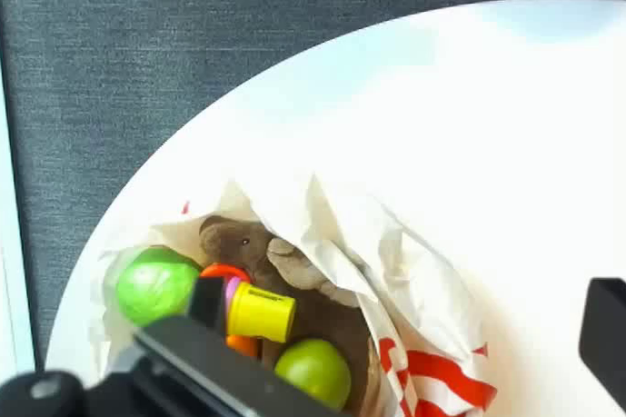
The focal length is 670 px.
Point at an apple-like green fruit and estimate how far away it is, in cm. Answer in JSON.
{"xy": [313, 365], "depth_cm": 55.2}
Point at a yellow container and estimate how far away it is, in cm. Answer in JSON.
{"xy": [261, 313], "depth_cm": 54.3}
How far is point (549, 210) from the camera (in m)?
0.566
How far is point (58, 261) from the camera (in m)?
1.579
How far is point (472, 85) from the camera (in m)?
0.552
